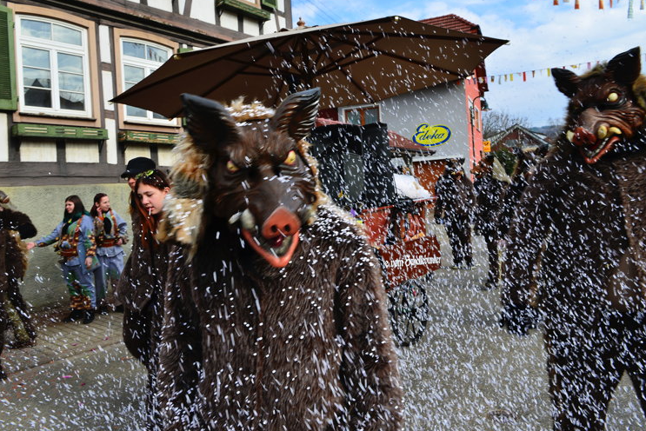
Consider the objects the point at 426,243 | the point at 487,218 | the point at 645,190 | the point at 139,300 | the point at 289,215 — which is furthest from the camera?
the point at 487,218

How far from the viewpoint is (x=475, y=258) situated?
37.2 ft

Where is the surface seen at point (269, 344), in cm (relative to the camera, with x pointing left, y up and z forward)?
(17, -41, 157)

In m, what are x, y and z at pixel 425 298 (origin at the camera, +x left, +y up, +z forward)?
(-1.16, -0.94, 5.69)

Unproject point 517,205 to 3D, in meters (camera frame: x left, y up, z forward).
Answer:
(-1.11, 0.06, 2.87)

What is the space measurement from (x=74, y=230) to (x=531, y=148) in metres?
6.82

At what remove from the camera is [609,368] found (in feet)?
7.72

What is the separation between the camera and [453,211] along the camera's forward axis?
10.2 metres

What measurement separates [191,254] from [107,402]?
3.48m

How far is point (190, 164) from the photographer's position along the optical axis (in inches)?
59.9

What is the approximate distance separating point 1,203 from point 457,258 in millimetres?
7896

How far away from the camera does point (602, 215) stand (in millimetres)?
2361

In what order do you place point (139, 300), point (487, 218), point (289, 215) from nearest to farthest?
1. point (289, 215)
2. point (139, 300)
3. point (487, 218)

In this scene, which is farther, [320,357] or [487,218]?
[487,218]

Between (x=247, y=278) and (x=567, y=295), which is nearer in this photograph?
(x=247, y=278)

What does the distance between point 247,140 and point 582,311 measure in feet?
6.08

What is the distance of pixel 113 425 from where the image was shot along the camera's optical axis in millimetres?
3857

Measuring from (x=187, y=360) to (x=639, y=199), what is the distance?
2.04 meters

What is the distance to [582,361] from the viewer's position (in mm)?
2409

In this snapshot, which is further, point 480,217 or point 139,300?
point 480,217

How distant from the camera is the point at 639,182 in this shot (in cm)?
229

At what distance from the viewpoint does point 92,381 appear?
4.81 metres

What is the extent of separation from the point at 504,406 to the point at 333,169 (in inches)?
106
